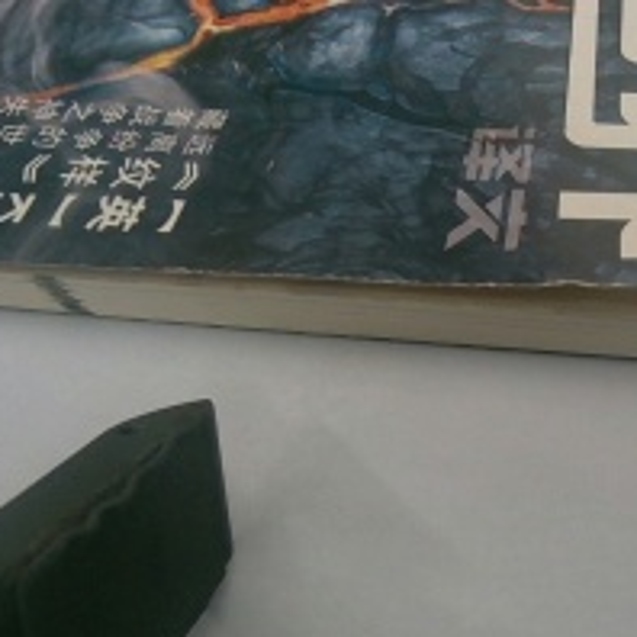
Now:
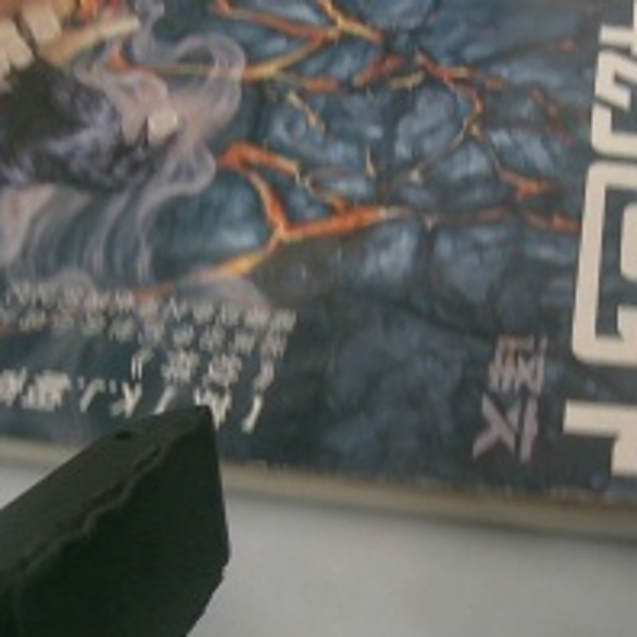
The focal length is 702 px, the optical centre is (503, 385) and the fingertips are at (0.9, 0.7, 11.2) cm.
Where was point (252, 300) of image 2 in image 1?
[174, 98]
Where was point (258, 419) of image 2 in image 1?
[179, 222]
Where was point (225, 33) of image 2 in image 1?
out of view
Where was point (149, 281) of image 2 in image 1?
[46, 81]
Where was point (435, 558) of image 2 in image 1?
[406, 388]
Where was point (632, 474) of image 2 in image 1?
out of view
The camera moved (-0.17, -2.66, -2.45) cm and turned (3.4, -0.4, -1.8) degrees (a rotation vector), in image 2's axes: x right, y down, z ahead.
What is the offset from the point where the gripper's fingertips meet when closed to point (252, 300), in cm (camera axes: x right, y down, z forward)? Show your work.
In image 1: (174, 98)
Lens distortion: small
With the camera's turn undone = (174, 98) rotated by (-3.4, 0.4, 1.8) degrees = (196, 137)
Parallax in y = 137 - 300 = -163 px
Pixels from centre = 137 - 385 = -248 px
Depth = (focal length · move down - pixels from centre · move ahead) / parallax = (702 · (-2.66) - (-248) · (-2.45)) / (-163) = (-1867.32 - 607.6) / (-163) = -2474.92 / (-163) = 15.2 cm
Right of the camera = (x - centre x) · depth / focal length = (252 - 503) · 15.2 / 702 = -5.4 cm
Down from the camera = (y - centre y) · depth / focal length = (300 - 385) · 15.2 / 702 = -1.8 cm
From the fingertips = (right, down, depth) - fingertips = (-5.4, -1.8, 15.2) - (0.9, 0.7, 11.2) = (-6.3, -2.5, 4.0) cm
Between the fingers? no
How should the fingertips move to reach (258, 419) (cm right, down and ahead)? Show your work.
In image 1: (179, 222)
Lens distortion: small
With the camera's turn undone = (179, 222) rotated by (-3.4, 0.4, 1.8) degrees = (193, 256)
Parallax in y = 256 - 419 = -163 px
Pixels from centre = 256 - 385 = -129 px
Depth = (focal length · move down - pixels from centre · move ahead) / parallax = (702 · (-2.66) - (-129) · (-2.45)) / (-163) = (-1867.32 - 316.05) / (-163) = -2183.37 / (-163) = 13.4 cm
Right of the camera = (x - centre x) · depth / focal length = (258 - 503) · 13.4 / 702 = -4.7 cm
Down from the camera = (y - centre y) · depth / focal length = (419 - 385) · 13.4 / 702 = 0.6 cm
From the fingertips = (right, down, depth) - fingertips = (-4.7, 0.6, 13.4) - (0.9, 0.7, 11.2) = (-5.6, -0.1, 2.2) cm
Between the fingers? no
